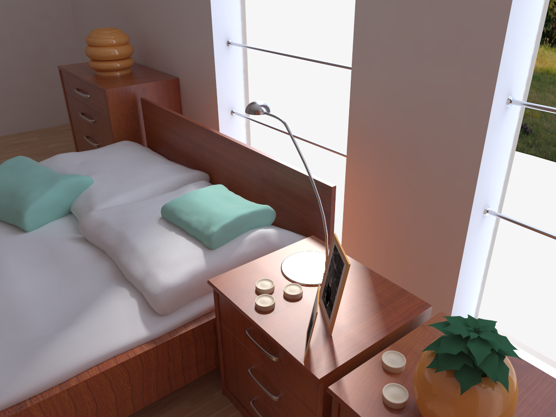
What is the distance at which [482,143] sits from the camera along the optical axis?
131 centimetres

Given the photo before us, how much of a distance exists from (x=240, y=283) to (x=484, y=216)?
2.55 feet

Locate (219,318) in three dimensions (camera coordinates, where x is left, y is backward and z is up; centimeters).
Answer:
(16, -134, -31)

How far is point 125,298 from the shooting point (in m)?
1.38

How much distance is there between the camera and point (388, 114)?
1546 millimetres

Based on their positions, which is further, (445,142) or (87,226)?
(87,226)

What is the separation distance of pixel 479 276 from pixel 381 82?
72 centimetres

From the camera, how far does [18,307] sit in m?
1.38

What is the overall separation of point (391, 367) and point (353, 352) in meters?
0.09

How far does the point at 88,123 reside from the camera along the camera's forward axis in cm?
283

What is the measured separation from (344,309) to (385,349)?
0.51ft

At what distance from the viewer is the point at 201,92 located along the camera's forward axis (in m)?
2.47

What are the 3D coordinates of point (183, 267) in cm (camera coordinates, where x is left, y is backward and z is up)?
(27, -139, -17)

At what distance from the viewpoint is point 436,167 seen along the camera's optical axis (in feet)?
4.79

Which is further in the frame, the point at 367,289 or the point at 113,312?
the point at 113,312

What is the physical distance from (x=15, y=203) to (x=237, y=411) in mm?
1112

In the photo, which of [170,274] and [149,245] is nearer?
[170,274]

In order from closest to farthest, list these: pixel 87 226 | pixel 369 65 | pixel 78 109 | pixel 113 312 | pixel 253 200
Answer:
pixel 113 312, pixel 369 65, pixel 87 226, pixel 253 200, pixel 78 109

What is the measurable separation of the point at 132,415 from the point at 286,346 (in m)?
0.65

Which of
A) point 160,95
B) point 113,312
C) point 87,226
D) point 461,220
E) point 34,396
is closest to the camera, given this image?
point 34,396

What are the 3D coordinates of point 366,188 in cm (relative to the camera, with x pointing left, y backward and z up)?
(-32, -173, 7)

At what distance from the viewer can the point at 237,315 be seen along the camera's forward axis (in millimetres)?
1238

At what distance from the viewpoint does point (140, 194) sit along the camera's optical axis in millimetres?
1907
